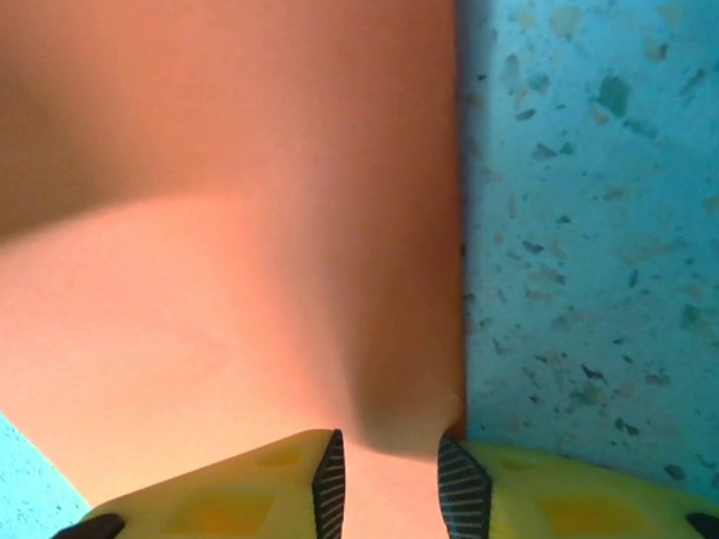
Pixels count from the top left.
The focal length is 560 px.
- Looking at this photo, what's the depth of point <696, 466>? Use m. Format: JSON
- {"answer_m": 0.067}
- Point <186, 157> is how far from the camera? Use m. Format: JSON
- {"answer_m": 0.100}
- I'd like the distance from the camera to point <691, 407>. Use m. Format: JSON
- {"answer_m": 0.065}
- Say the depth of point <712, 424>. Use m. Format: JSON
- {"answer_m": 0.064}
